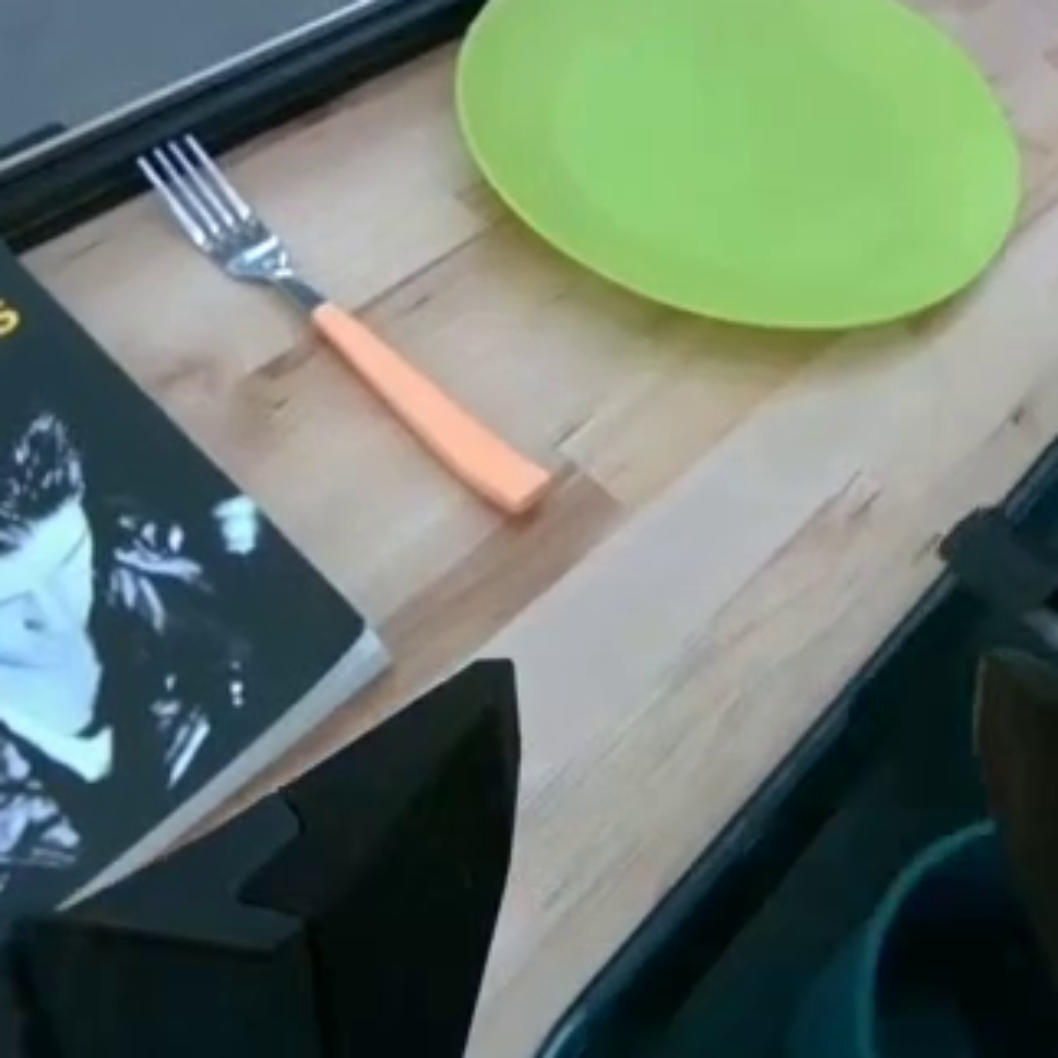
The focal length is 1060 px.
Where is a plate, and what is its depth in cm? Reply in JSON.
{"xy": [738, 129], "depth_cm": 48.8}
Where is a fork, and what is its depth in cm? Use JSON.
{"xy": [227, 230], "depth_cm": 41.0}
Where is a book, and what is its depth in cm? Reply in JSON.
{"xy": [1, 637], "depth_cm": 30.2}
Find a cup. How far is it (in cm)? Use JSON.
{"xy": [925, 1020], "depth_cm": 30.4}
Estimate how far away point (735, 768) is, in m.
0.334
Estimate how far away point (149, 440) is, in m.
0.330
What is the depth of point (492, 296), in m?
0.418
